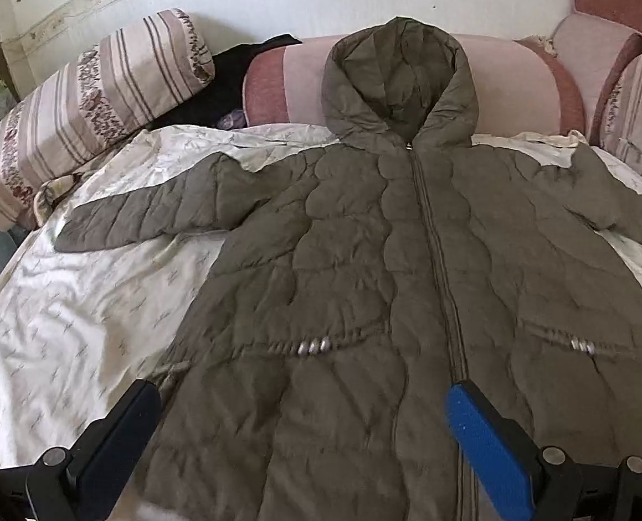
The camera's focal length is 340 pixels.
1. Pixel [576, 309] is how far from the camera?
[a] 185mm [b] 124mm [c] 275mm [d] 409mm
[c] 275mm
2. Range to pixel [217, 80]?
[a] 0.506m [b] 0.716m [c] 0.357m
[b] 0.716m
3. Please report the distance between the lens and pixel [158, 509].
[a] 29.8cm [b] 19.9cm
[b] 19.9cm
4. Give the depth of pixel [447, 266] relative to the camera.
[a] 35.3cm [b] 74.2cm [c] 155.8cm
[a] 35.3cm
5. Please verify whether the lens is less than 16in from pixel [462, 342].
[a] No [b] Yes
[b] Yes
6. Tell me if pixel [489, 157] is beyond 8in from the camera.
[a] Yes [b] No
[a] Yes
